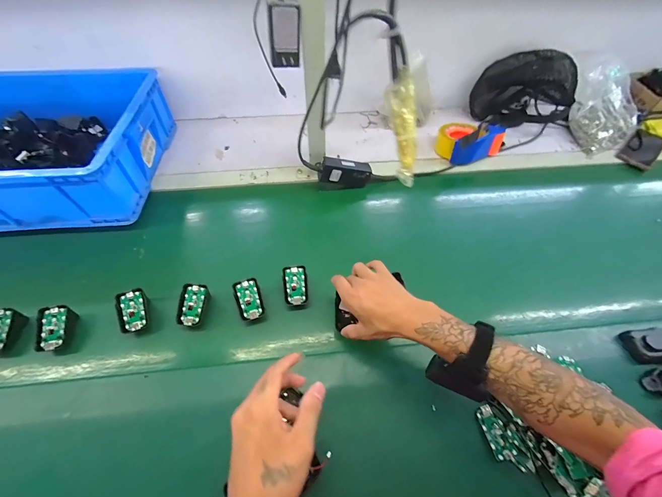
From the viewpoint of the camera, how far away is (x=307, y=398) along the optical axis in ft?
0.94

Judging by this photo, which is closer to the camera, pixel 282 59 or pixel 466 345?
pixel 466 345

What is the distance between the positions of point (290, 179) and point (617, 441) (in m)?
0.65

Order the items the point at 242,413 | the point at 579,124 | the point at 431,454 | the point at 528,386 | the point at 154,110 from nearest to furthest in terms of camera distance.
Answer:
the point at 242,413, the point at 528,386, the point at 431,454, the point at 154,110, the point at 579,124

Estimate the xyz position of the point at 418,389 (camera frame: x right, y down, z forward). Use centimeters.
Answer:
(13.9, 22.4, 45.7)

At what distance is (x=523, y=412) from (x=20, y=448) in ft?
2.11

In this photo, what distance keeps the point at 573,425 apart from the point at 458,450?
0.652ft

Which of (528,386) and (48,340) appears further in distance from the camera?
(48,340)

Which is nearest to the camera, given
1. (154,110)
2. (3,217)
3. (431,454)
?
(431,454)

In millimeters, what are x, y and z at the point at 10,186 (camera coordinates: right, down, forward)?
(-559, -109, 503)

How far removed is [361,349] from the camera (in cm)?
47.8

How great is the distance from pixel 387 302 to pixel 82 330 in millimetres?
516

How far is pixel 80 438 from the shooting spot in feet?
1.33

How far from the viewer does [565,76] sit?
0.74 metres

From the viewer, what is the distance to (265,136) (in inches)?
31.16

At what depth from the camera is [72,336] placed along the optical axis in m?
0.48

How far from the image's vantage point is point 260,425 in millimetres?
253

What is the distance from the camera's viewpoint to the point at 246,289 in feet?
1.64

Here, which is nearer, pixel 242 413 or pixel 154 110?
pixel 242 413

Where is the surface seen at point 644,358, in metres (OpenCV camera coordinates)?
(0.507, 0.178, 0.467)

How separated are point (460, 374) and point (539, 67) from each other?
846 millimetres

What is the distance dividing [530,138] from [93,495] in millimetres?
1190

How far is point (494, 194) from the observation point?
0.99m
